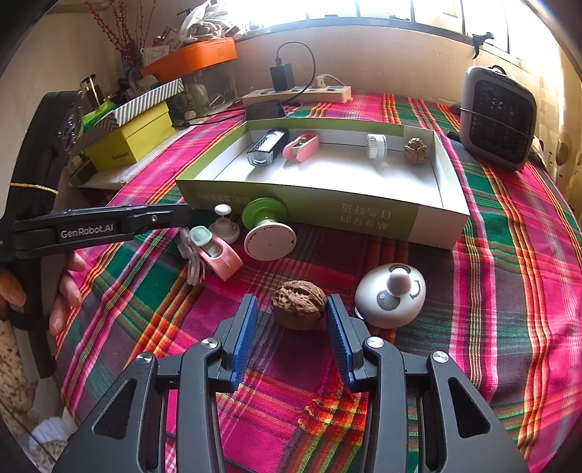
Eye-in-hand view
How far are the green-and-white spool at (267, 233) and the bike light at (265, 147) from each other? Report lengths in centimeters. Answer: ~13.1 centimeters
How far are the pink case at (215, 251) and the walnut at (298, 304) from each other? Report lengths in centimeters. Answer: ~7.1 centimeters
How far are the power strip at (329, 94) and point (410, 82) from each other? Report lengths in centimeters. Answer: ~25.2 centimeters
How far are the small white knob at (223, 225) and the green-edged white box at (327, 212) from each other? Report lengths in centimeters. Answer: ~7.6 centimeters
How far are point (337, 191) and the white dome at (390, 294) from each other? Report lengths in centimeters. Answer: ~7.0 centimeters
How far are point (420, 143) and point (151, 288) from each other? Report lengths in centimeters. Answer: ~28.4 centimeters
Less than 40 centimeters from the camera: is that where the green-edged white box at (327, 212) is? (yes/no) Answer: yes
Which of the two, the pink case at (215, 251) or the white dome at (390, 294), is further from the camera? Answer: The pink case sits farther back.
